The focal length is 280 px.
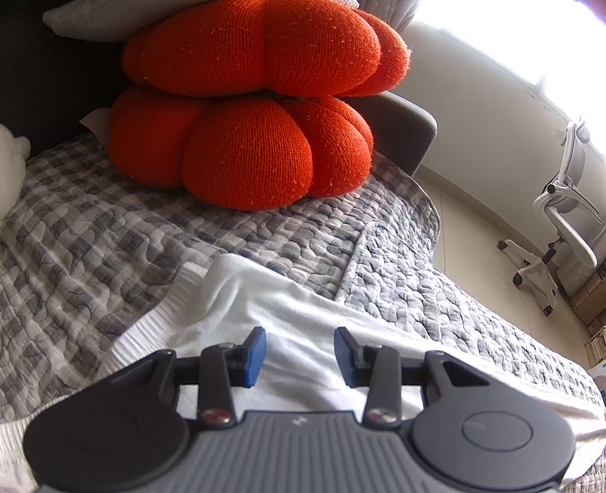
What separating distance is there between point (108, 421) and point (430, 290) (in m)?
0.281

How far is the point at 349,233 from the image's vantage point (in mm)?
303

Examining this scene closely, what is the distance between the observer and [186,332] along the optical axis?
156 millimetres

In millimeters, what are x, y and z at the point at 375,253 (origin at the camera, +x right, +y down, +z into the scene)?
(79, -15, 283)

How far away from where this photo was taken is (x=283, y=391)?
5.94 inches

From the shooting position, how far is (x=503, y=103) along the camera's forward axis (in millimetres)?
1246

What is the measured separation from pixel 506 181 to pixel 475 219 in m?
0.398

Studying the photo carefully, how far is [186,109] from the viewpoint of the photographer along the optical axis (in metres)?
0.230

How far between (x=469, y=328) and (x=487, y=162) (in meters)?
1.882

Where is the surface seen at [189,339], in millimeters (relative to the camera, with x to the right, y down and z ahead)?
(-64, 43, 155)

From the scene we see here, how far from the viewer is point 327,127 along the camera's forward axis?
28.0 cm

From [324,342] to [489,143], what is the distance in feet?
6.533

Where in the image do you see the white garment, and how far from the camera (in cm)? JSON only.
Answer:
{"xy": [287, 303], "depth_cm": 19.2}

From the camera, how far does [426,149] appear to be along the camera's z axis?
434mm

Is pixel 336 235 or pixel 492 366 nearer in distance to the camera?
pixel 492 366

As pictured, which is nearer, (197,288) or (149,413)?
(149,413)

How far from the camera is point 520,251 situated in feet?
4.557
